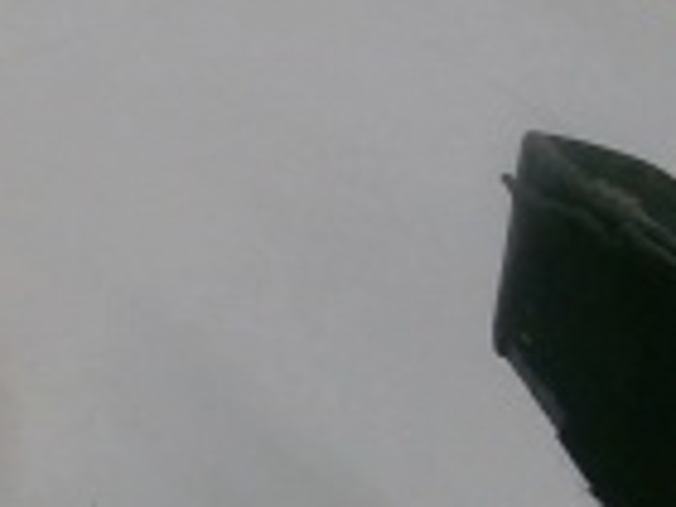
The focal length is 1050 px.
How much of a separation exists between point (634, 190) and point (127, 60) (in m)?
0.162

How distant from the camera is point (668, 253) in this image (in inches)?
3.19

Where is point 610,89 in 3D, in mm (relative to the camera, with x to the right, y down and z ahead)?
(77, -48, 324)

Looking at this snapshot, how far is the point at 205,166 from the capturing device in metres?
0.215

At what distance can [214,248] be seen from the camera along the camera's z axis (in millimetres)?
197

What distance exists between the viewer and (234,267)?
0.642 ft

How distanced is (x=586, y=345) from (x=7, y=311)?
0.103 m

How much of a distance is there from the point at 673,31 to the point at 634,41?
2.9cm

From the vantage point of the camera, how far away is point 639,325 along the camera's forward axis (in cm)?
8.3

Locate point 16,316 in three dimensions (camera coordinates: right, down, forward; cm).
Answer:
(-5.2, 1.0, 16.4)

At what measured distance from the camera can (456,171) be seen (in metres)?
0.254

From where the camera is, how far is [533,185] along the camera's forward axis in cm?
9.6

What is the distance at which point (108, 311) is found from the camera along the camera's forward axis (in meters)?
0.174

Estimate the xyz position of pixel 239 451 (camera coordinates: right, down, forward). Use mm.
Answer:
(-16, 30, 165)

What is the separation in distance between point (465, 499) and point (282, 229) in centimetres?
6.2

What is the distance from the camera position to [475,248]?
0.234 m
